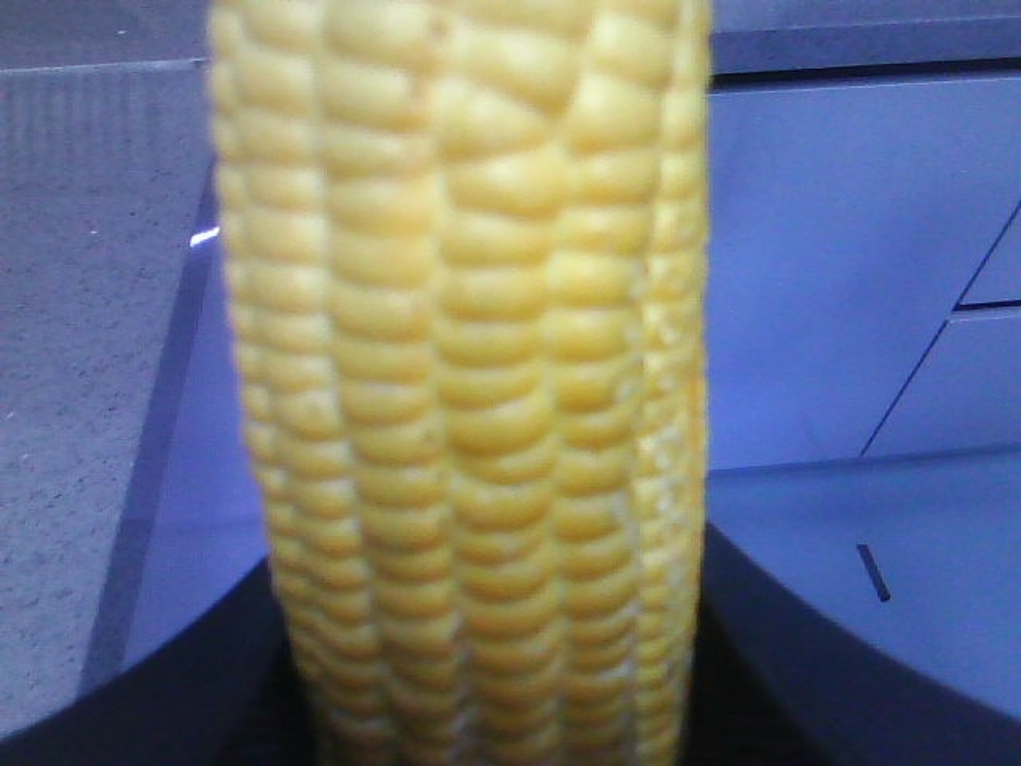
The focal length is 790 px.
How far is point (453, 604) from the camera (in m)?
0.073
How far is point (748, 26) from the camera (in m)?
0.632
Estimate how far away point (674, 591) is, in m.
0.080
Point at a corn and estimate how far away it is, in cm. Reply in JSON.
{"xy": [463, 184], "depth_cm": 6.1}
